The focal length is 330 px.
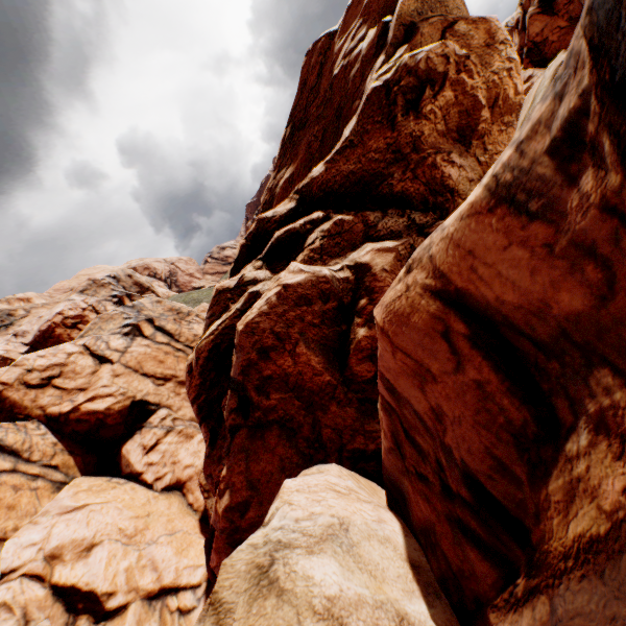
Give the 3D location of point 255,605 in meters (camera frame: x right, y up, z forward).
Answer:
(-0.70, -3.56, 3.97)

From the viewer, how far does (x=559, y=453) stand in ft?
11.4

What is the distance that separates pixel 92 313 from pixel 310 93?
2575 inches

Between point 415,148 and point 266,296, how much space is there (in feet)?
25.8

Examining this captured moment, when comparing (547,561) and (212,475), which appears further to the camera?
(212,475)

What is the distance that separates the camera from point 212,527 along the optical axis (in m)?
14.4

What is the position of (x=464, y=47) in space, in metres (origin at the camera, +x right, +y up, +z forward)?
(5.56, 9.72, 12.53)

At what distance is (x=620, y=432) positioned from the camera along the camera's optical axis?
2.90m

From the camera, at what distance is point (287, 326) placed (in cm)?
895

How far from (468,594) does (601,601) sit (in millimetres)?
2406

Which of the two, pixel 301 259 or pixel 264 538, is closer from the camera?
pixel 264 538

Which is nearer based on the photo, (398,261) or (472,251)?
(472,251)

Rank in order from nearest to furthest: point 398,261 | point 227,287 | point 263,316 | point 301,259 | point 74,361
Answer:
point 263,316, point 398,261, point 301,259, point 227,287, point 74,361

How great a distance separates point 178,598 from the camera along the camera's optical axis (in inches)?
528

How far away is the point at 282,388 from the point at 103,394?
20151mm

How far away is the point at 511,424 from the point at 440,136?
11566mm

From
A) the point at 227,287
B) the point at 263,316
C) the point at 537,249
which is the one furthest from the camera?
the point at 227,287

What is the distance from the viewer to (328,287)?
9.52 m

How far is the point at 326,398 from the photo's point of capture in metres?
9.10

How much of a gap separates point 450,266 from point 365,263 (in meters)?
4.97

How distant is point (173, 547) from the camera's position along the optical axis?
1539 cm

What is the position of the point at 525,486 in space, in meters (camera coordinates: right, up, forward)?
(2.48, -2.03, 3.88)

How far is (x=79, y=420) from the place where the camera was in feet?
72.6
